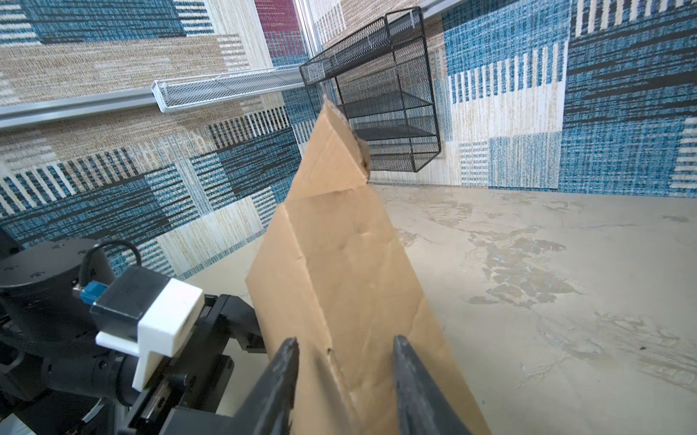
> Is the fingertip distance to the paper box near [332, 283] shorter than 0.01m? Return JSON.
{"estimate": false}
